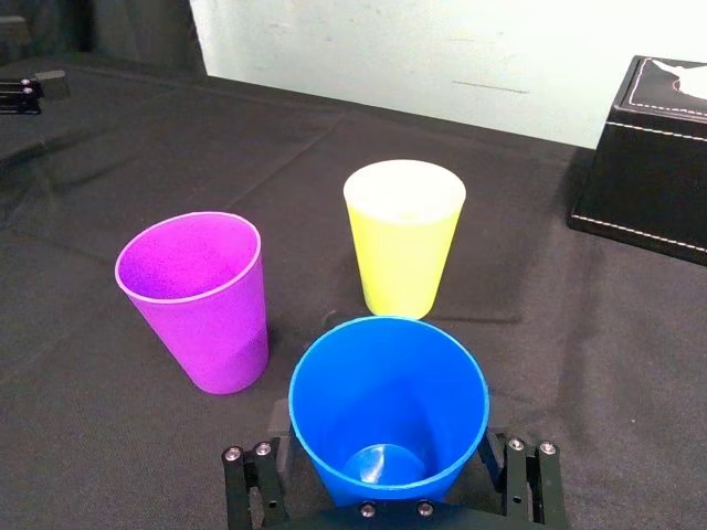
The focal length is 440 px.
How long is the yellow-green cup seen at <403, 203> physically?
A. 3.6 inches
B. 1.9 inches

A. 3.6 inches

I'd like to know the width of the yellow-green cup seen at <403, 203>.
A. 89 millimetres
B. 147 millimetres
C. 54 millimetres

C. 54 millimetres

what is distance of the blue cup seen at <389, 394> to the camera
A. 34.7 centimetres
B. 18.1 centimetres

B. 18.1 centimetres

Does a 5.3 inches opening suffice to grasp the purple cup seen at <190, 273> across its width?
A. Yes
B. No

A. Yes

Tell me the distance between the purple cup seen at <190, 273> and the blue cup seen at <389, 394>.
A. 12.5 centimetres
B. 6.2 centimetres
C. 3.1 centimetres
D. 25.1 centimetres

A. 12.5 centimetres

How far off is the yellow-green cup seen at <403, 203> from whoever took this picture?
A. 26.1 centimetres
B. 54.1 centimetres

A. 26.1 centimetres

